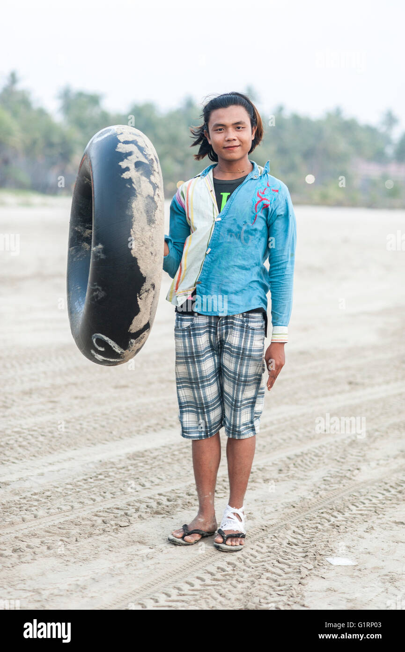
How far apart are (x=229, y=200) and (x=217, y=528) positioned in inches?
59.6

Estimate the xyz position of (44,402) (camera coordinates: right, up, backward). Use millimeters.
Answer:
(-1199, -582, -5055)

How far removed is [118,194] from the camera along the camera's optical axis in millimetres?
2748

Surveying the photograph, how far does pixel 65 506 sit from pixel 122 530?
0.39 metres

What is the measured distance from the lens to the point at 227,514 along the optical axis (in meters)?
3.05

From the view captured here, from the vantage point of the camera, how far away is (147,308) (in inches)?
111

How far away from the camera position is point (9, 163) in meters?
47.9

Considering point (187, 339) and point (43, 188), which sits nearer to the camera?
point (187, 339)

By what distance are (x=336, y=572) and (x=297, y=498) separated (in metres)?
0.78

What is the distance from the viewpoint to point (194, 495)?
140 inches

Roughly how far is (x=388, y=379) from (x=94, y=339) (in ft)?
12.8

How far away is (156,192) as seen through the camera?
282 cm

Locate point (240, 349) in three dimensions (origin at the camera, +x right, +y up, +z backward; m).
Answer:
(0.17, -0.10, -2.93)

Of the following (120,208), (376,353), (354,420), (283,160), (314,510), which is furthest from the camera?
(283,160)

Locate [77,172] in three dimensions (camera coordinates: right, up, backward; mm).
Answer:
(-617, 758, -3297)

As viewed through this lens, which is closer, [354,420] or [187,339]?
[187,339]

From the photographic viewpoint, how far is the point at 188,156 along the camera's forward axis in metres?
53.8

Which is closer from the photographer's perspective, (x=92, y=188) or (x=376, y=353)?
(x=92, y=188)

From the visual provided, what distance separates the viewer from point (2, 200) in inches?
997

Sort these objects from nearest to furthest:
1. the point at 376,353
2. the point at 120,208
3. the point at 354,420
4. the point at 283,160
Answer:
the point at 120,208
the point at 354,420
the point at 376,353
the point at 283,160

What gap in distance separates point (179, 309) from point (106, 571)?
115 centimetres

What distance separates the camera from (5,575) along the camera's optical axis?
264cm

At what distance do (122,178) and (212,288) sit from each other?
1.99ft
